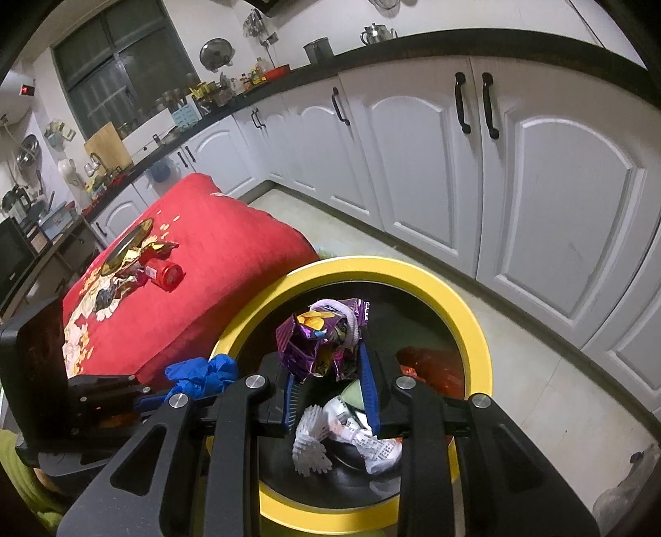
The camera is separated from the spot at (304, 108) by 30.8 inches.
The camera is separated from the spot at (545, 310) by 17.7 inches.
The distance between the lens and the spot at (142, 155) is 61.0 inches.
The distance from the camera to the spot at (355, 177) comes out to 33.4 inches.
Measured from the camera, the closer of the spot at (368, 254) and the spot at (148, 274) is the spot at (148, 274).
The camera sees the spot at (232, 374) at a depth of 6.4 inches.
